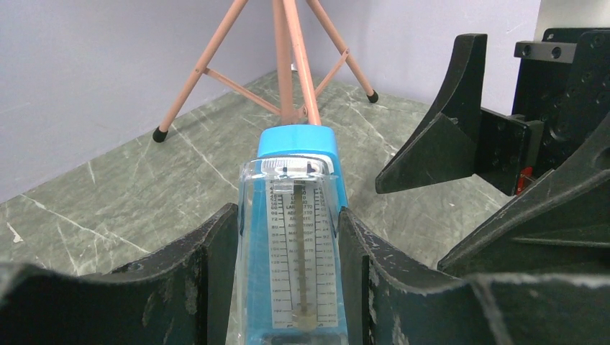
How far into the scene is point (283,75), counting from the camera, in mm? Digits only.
395
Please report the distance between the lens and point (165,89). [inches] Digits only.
21.9
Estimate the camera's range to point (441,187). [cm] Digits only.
41.5
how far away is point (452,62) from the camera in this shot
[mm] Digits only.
210
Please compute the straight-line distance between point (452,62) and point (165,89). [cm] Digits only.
49.8
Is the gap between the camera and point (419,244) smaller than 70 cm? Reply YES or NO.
YES
